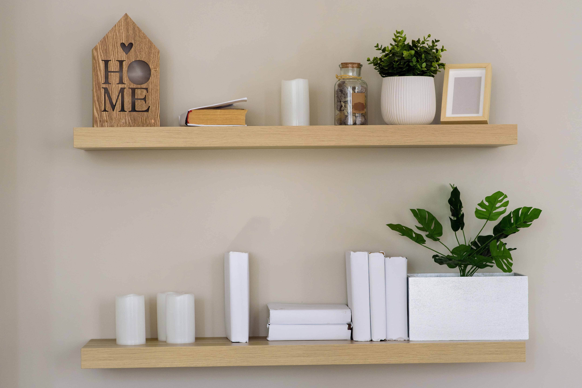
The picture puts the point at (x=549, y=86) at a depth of 1.8 m.
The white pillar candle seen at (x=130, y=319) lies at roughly 1.6 m from the camera.
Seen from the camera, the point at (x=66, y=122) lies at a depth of 1.7 m.
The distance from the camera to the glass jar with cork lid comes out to 1.7 m.
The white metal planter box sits 1.6 m from the camera.
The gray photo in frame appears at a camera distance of 1.7 m.
